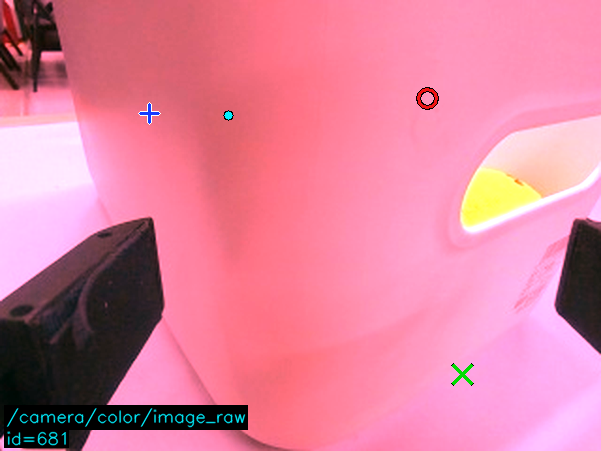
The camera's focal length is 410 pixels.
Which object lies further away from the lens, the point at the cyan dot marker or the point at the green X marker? the point at the green X marker
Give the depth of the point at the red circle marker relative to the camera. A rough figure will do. approx. 81 millimetres
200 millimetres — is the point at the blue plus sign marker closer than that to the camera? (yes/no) yes
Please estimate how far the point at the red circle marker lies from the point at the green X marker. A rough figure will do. approx. 144 millimetres
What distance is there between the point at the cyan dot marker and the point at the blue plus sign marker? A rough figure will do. approx. 26 millimetres
